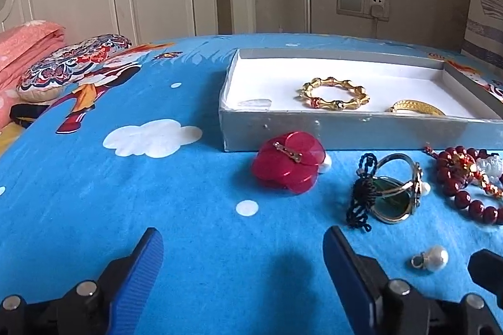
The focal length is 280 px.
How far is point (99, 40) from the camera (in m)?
0.705
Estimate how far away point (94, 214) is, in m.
0.161
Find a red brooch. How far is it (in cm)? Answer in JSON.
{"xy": [289, 160], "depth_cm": 16.1}
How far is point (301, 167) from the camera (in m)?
0.161
